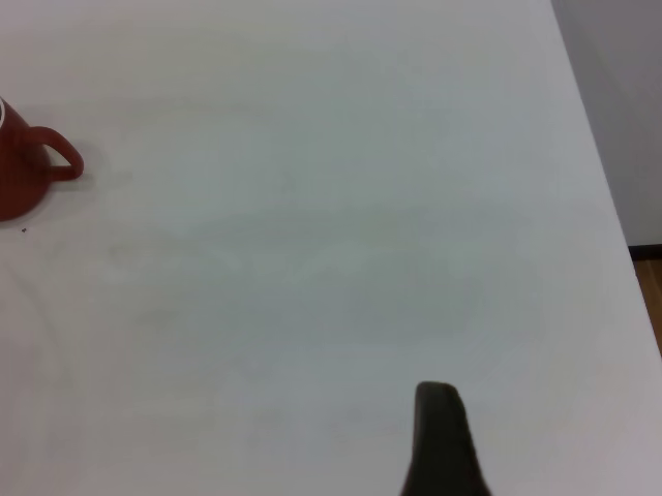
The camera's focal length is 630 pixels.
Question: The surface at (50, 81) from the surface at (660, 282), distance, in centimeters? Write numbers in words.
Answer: One hundred sixteen centimetres.

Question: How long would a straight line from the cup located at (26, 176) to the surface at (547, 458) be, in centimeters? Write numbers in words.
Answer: Thirty-seven centimetres.

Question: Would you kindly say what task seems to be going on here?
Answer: No clear task can be made out, though the gripper may be about to reach for the red mug on the table.

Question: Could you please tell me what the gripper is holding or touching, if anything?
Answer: Nothing that can be seen

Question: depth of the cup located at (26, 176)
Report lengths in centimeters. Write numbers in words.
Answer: Forty-one centimetres.

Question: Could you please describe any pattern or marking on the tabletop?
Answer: Faint, pale streaks or reflections

